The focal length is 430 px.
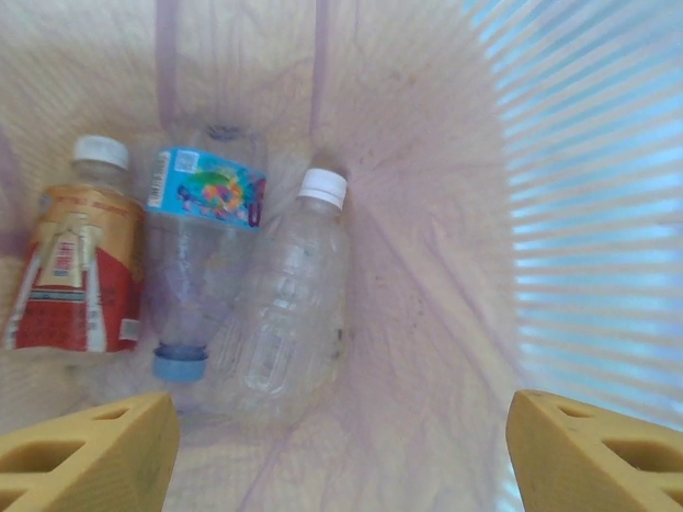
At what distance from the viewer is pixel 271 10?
0.556 ft

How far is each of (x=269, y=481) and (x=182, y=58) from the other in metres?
0.214

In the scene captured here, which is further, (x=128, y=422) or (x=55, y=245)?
(x=55, y=245)

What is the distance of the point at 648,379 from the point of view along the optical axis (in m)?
0.095

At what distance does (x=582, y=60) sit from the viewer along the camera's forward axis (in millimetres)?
108

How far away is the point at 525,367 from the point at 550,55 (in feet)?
0.297

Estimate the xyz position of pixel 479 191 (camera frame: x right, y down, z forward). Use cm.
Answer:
(5.0, -2.3, 15.5)

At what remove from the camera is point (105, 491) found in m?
0.068

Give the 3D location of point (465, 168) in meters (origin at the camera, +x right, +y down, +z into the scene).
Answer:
(0.047, -0.033, 0.163)

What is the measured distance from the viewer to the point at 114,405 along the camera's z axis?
8.5 centimetres

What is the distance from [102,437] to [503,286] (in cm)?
12.1

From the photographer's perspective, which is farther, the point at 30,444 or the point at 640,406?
the point at 640,406

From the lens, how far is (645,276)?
95 millimetres

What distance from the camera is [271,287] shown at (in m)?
0.313

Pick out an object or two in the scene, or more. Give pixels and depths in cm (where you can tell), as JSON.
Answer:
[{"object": "red-and-gold labelled bottle", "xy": [77, 269], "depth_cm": 22.9}, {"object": "plain clear bottle", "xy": [289, 311]}, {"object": "blue-labelled clear bottle", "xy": [197, 236]}]

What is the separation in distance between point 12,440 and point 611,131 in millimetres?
136

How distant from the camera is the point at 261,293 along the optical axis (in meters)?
0.312

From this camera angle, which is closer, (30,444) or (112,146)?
(30,444)
